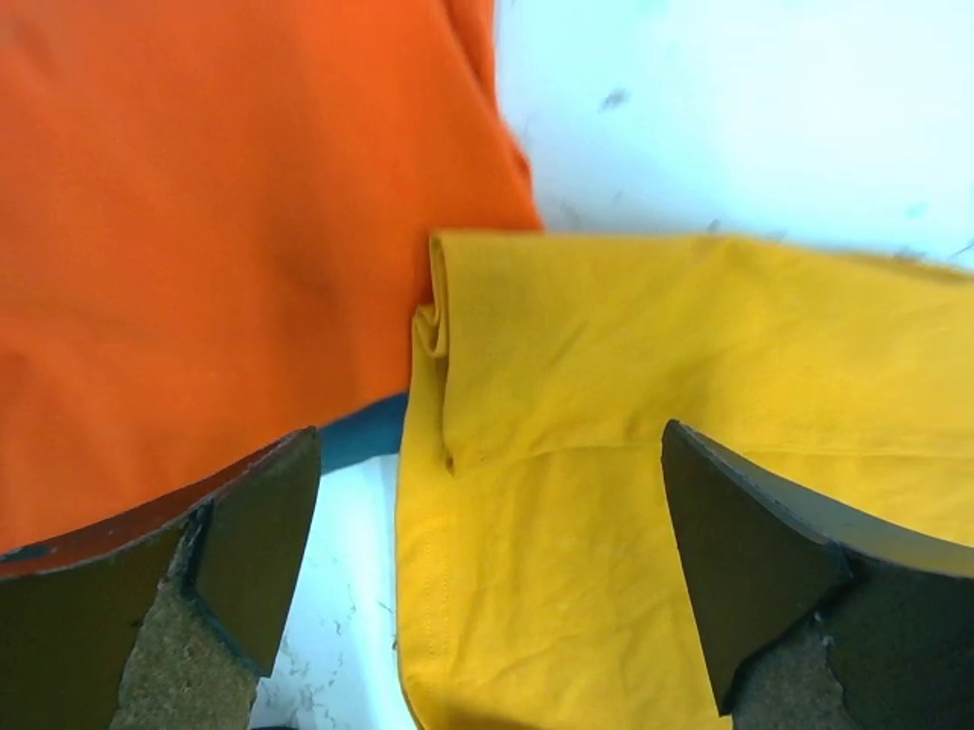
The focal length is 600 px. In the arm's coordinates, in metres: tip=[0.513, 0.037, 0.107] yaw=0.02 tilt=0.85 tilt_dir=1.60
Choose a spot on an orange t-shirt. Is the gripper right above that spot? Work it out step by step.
Orange t-shirt: pixel (232, 175)
Spot straight below the gripper: (494, 415)
Error right in the image ≈ -0.073 m
Error up in the image ≈ 0.073 m
Image right, in the arm's axes = (cos(yaw), sin(yaw)) = (cos(0.02), sin(0.02)) = (1.000, 0.020)
Image up, in the arm's axes = (-sin(yaw), cos(yaw)) = (-0.020, 1.000)
Move = error right × image right + error up × image up = -0.073 × (1.000, 0.020) + 0.073 × (-0.020, 1.000) = (-0.074, 0.072) m
New position = tip + move = (0.513, 0.037) + (-0.074, 0.072) = (0.439, 0.109) m
Length of the move = √((-0.074)² + 0.072²) = 0.103 m
Lined up (within 0.02 m)? 0.103 ≥ 0.02, so no
